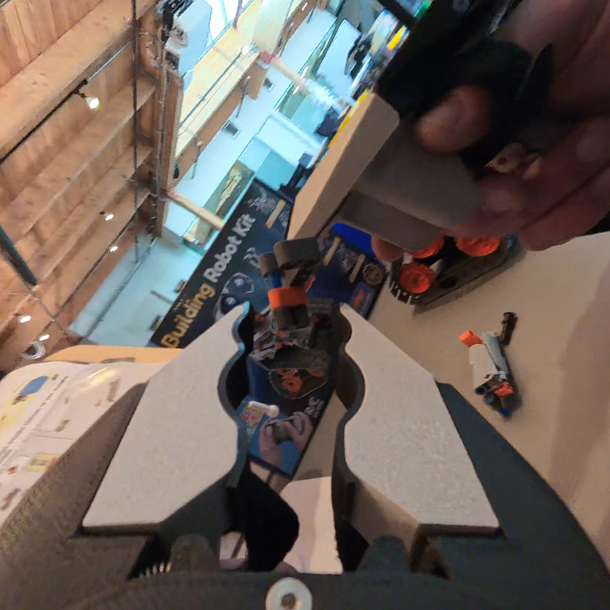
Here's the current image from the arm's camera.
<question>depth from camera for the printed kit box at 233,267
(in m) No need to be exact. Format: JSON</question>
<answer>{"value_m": 0.47}</answer>
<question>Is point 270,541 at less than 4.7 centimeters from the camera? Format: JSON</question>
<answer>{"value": false}</answer>
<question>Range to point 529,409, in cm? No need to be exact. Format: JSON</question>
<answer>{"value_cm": 22}</answer>
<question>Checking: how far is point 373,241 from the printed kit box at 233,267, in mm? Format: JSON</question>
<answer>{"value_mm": 304}</answer>
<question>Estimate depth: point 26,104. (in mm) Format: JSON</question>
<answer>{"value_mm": 3433}</answer>
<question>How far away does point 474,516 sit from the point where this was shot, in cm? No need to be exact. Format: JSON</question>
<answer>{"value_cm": 6}</answer>
